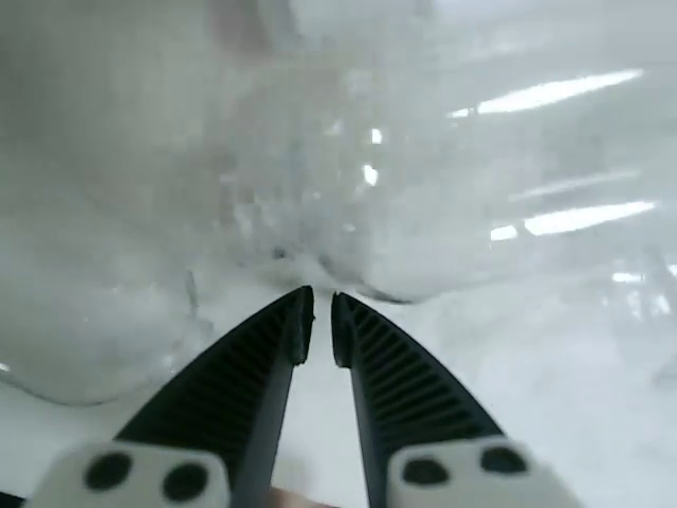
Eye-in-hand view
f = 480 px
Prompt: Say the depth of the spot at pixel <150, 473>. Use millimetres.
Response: 72

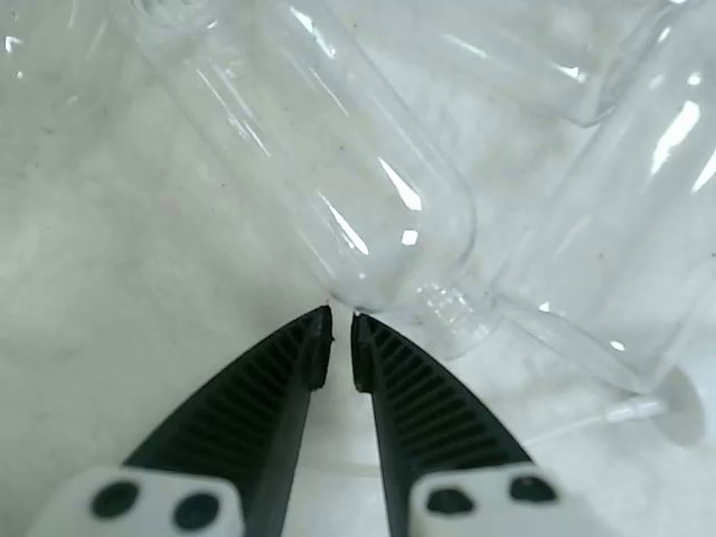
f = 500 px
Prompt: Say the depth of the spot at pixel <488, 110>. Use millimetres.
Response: 147

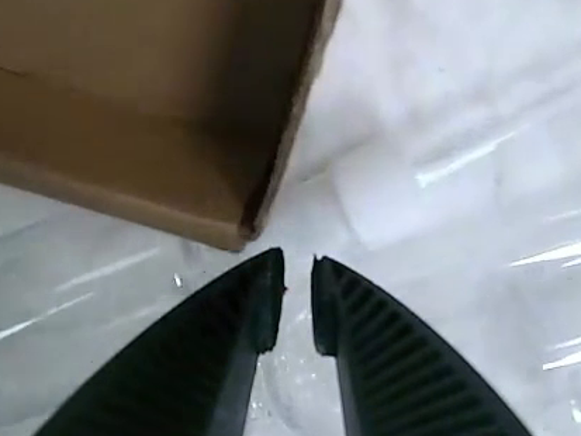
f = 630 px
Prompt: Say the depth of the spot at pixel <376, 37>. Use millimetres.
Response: 144

